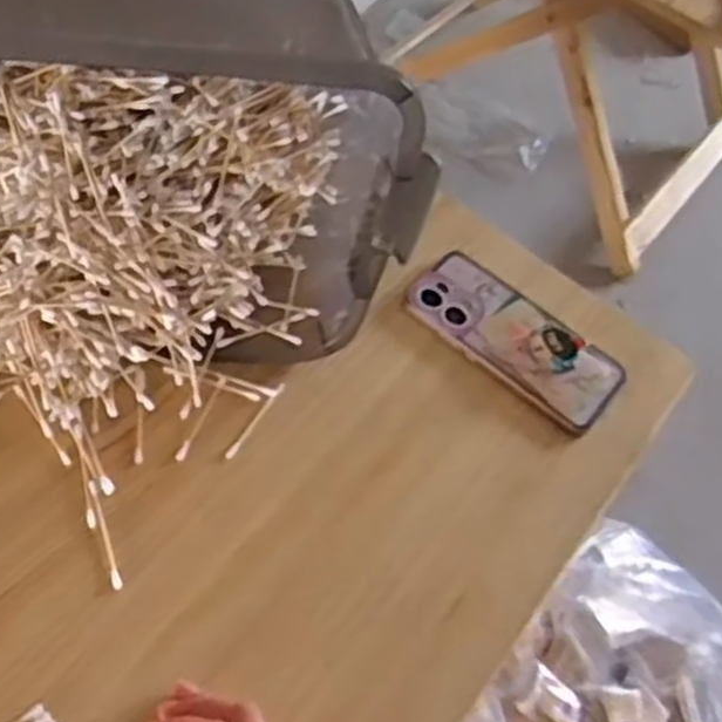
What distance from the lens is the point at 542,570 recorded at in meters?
0.666

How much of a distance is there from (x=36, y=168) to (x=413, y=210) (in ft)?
0.814

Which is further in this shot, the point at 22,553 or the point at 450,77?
the point at 450,77

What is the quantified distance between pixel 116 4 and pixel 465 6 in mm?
1475

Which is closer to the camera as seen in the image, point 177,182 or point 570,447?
point 177,182

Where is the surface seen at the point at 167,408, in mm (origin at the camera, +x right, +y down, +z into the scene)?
(-136, 33, 646)

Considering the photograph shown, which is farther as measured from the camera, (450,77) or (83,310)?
(450,77)

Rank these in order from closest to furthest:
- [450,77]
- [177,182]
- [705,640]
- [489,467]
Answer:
[177,182] < [489,467] < [705,640] < [450,77]

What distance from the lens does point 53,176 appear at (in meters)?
0.578

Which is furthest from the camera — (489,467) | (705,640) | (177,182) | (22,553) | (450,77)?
(450,77)

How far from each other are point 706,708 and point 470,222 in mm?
689

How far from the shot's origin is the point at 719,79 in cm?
187.0

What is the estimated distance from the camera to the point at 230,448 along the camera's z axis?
0.638 metres

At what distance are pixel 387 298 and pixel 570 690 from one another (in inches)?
21.06

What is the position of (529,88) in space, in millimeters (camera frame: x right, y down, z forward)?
(295, -490, 1705)

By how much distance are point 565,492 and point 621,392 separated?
0.372 feet

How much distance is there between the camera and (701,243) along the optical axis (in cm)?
177.0

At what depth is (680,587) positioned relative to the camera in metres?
1.227

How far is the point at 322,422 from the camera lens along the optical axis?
67.3cm

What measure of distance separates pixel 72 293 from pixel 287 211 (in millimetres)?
173

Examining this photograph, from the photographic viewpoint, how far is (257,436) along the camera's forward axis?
64.6cm

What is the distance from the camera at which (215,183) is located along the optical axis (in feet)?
2.030

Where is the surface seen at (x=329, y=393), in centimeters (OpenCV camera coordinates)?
(-2.5, 2.2, 69.4)
